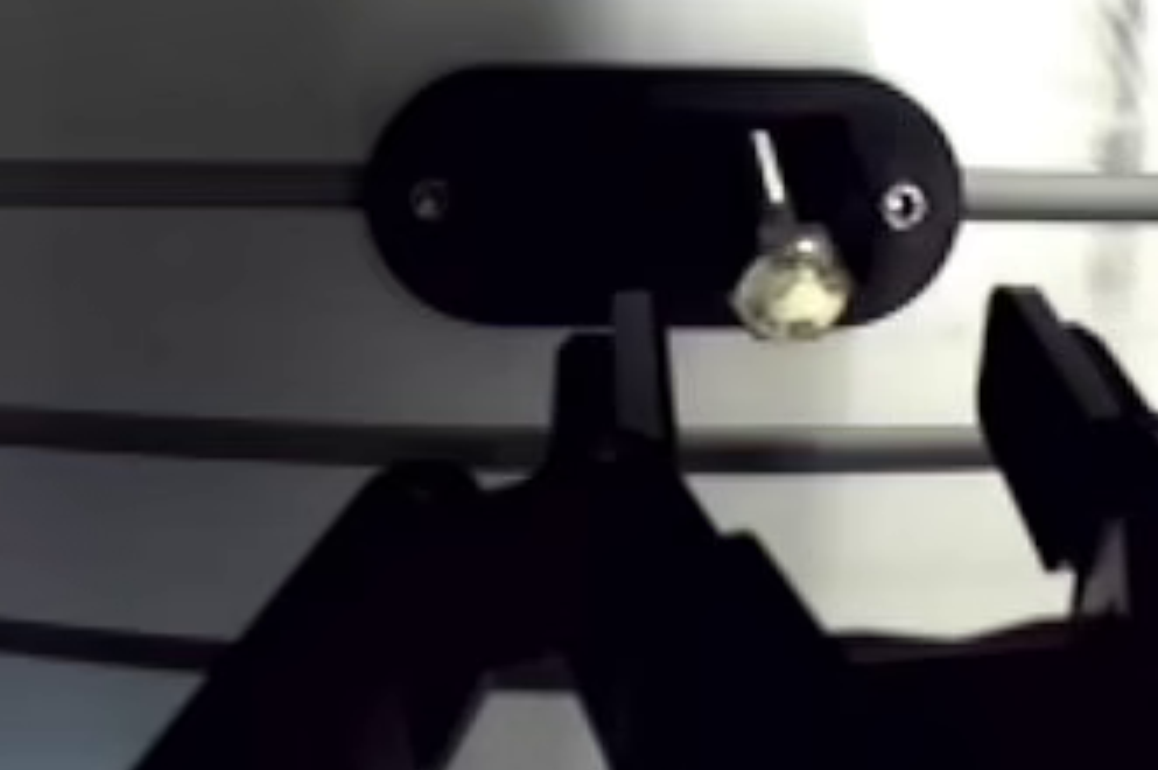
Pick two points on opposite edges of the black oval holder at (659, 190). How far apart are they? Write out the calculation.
True size ≈ 10.5 cm
Opposite edges: (355, 196), (960, 196)
Size in the image = 960 - 355 = 605 px
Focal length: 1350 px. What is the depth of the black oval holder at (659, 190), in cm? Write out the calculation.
Distance from the camera = focal length * true size / size in the image = 1350 * 10.5 / 605 = 23.4 cm
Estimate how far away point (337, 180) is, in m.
0.24
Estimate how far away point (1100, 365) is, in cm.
15.2
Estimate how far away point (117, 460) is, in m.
0.25
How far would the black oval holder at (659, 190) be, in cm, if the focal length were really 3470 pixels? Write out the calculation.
Distance from the camera = focal length * true size / size in the image = 3470 * 10.5 / 605 = 60.2 cm
